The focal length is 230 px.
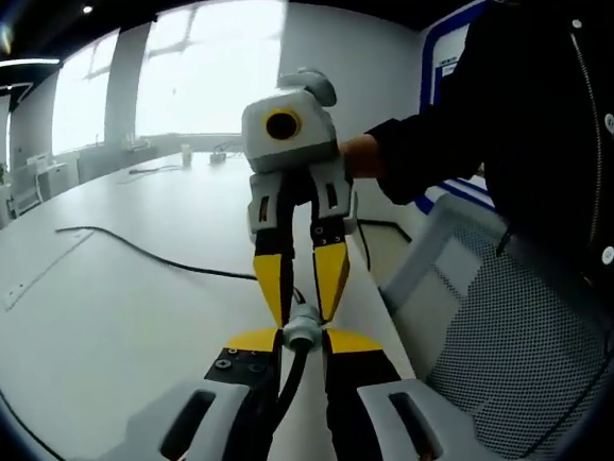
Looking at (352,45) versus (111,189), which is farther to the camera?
(352,45)

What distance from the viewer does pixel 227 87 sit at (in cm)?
194.2

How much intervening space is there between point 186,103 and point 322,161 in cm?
263.7

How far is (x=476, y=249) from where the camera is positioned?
199mm

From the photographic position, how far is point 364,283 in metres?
0.32

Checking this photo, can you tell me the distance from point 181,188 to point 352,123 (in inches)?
76.01

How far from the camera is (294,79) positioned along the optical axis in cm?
16.5

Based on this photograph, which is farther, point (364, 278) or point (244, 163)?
point (244, 163)

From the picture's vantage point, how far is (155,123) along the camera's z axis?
2.03 meters

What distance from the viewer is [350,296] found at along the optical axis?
29.1 centimetres

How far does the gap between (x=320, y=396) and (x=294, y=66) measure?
247.6cm

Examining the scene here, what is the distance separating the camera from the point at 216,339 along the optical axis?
0.653 feet

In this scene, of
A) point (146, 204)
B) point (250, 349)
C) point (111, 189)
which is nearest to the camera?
point (250, 349)

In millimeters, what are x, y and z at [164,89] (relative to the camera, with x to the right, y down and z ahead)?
(-1672, -1659, 1859)

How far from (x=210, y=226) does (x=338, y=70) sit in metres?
2.21

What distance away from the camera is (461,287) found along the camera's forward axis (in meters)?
0.20

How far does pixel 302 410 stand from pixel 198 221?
1.397 ft

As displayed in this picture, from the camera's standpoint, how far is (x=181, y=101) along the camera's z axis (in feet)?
6.41

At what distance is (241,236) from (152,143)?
2644 mm

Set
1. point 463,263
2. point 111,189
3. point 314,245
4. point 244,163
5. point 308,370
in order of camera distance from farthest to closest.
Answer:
1. point 244,163
2. point 111,189
3. point 463,263
4. point 308,370
5. point 314,245

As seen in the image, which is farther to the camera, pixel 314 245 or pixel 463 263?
pixel 463 263

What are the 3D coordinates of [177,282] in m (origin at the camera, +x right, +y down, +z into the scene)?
(-0.178, 0.072, 0.268)

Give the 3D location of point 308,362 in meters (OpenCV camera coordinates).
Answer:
(0.002, 0.128, 0.191)
